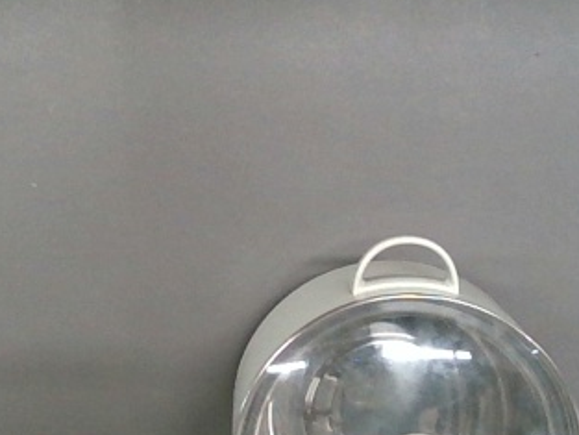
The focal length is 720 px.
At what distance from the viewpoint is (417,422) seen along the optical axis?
1.964ft

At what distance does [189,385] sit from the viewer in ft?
2.00

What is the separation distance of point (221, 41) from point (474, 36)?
8.00 inches

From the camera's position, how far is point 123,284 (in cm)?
59.7

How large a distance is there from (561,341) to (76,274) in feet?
1.36

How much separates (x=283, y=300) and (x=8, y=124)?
0.27 metres

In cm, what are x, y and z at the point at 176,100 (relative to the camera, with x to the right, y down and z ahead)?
(-9.3, -9.4, 58.5)

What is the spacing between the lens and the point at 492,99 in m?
0.59

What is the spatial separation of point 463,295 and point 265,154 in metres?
0.20

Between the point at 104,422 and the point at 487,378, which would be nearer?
the point at 487,378

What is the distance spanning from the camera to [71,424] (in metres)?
0.61

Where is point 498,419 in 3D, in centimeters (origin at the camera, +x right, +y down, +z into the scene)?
(16.4, 16.0, 56.6)

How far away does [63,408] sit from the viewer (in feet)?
1.99

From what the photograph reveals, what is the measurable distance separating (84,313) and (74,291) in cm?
2.1

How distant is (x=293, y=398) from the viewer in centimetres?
56.2

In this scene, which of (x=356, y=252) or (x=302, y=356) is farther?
(x=356, y=252)

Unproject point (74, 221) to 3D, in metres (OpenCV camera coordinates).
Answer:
(-0.180, 0.004, 0.590)

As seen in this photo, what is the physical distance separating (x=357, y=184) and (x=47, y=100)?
0.26 metres

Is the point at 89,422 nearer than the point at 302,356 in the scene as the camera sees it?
No

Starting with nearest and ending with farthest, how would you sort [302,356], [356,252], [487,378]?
[302,356] → [487,378] → [356,252]

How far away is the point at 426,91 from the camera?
0.59 m

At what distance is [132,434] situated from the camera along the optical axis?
610 mm

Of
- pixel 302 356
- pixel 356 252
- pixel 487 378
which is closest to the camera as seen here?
pixel 302 356
